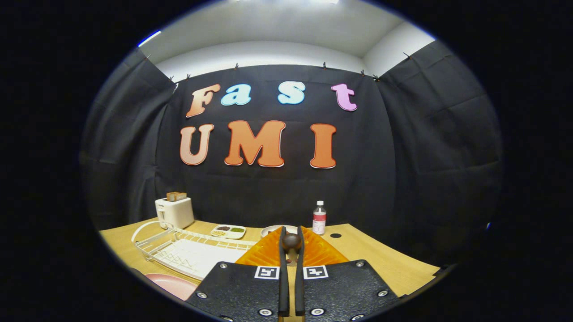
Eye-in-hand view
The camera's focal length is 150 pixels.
Depth estimate for point [197, 128], please.
Seen from the camera, point [197, 128] lies at a depth of 811 mm.

Let me know the depth of point [310, 164].
The camera sees point [310, 164] at a depth of 810 mm.

Find a small bottle. Give the pixel, then the depth in millimeters. It may not be in the frame, in which case answer NOT_FOUND.
[318, 218], 584 mm

I want the one farther from the camera, point [295, 72] or the white toaster. It may not be in the frame, in which case answer NOT_FOUND.
When point [295, 72] and the white toaster are compared by camera distance, the farther is point [295, 72].

